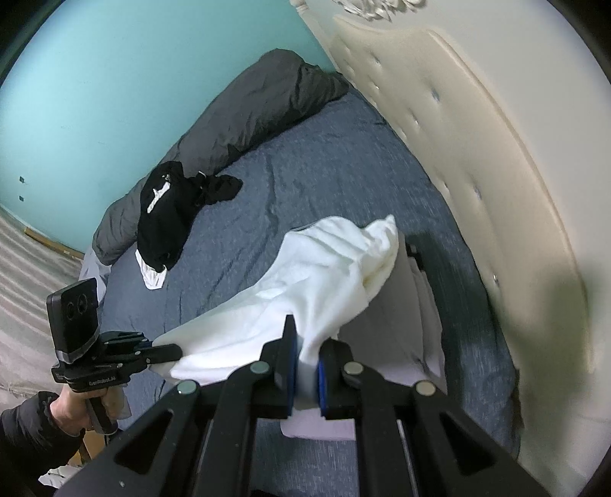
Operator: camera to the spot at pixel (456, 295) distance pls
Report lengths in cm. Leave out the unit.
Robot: 32.3
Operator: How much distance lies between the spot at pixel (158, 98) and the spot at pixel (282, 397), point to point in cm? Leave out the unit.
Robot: 137.3
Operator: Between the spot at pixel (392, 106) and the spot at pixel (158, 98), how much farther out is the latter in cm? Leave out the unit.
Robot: 39.7
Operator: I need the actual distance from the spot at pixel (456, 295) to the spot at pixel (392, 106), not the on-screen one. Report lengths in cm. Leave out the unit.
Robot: 41.6
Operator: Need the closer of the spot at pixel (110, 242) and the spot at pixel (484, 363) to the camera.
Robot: spot at pixel (484, 363)
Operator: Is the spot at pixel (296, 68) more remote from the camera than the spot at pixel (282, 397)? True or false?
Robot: true
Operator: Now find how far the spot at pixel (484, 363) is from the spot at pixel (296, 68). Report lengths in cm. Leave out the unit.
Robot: 95.5
